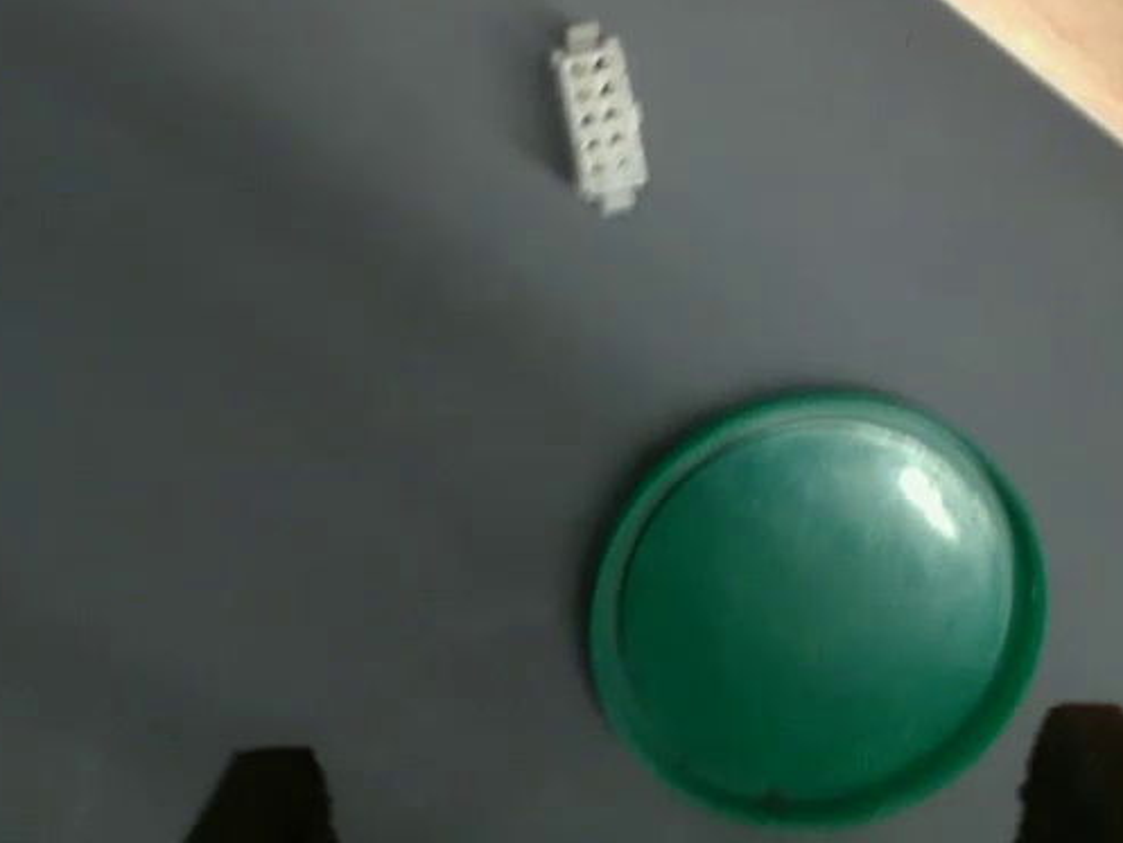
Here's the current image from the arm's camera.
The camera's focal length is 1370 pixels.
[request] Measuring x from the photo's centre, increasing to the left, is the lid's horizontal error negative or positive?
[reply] Negative
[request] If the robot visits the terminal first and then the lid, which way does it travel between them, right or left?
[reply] Right
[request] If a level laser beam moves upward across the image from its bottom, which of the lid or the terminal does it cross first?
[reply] The lid
